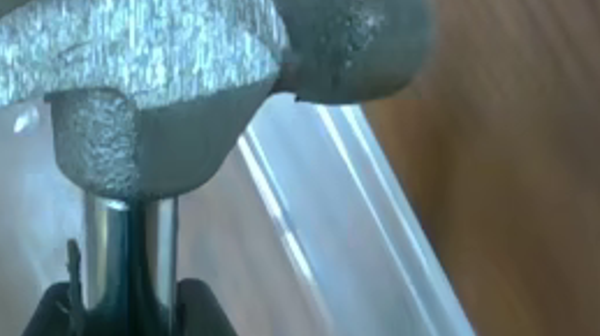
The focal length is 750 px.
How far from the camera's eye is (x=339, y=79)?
0.08m

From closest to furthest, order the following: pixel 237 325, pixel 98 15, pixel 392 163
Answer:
pixel 98 15 < pixel 237 325 < pixel 392 163

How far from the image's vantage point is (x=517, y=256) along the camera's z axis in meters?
0.35

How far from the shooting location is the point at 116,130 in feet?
0.24

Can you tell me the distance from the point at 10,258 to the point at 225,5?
250 mm

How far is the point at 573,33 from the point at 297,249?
0.16 m

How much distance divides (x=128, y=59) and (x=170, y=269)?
0.083 ft

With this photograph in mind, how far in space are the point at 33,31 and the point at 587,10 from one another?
34.6cm

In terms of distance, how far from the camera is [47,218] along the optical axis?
295 mm

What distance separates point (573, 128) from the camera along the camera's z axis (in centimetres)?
36.4

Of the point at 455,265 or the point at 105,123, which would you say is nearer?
the point at 105,123

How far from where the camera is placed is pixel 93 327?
8.1 cm

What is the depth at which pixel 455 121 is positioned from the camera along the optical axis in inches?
13.72

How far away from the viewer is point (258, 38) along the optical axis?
2.88 inches

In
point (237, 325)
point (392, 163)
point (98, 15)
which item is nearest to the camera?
point (98, 15)

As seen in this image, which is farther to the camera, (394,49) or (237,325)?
(237,325)

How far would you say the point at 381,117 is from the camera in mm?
338

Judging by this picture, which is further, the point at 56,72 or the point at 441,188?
the point at 441,188

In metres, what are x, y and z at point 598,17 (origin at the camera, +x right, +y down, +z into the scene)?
(0.131, -0.069, 0.372)

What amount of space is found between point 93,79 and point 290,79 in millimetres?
22

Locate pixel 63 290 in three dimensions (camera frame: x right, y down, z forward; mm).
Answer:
(-28, 15, 87)

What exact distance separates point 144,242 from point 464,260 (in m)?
0.28

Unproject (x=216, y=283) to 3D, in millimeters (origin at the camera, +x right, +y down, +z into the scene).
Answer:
(-35, 47, 314)
